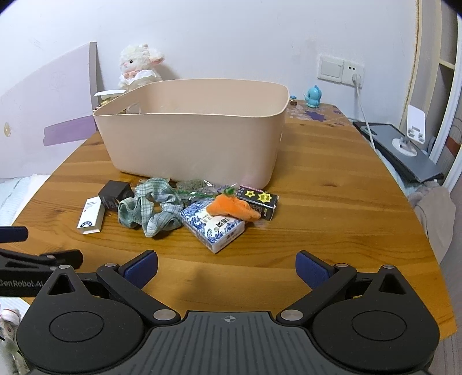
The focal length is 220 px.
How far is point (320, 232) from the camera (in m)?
0.25
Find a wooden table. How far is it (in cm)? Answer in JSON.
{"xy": [332, 202], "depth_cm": 28.9}
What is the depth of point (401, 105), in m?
0.58
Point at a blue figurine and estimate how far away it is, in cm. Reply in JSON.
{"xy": [313, 97], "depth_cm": 57.4}
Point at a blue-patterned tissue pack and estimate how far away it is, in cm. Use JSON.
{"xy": [215, 226], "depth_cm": 23.2}
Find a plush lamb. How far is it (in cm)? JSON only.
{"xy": [138, 66], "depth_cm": 51.9}
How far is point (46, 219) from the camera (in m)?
0.27
